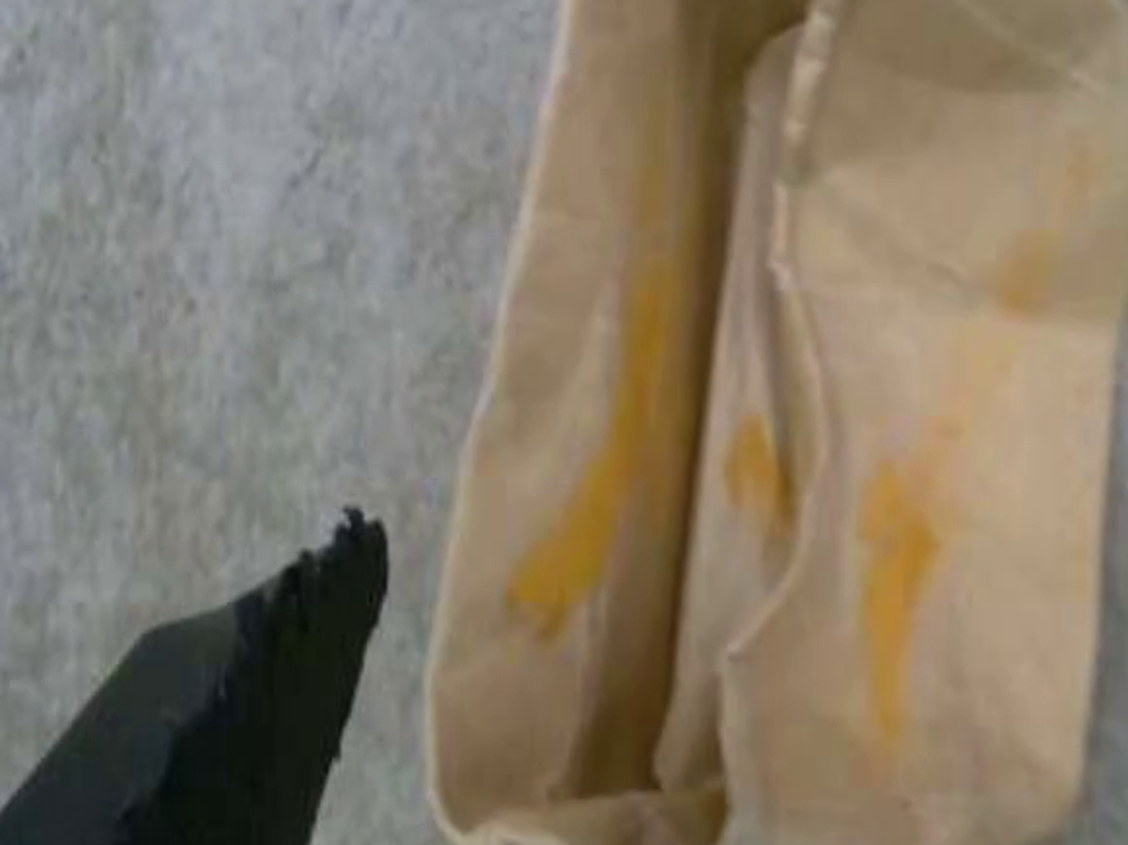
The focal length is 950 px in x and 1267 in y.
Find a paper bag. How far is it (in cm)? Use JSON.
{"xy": [810, 441], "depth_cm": 20.0}
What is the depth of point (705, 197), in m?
0.202
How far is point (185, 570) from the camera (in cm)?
28.1
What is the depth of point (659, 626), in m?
0.206
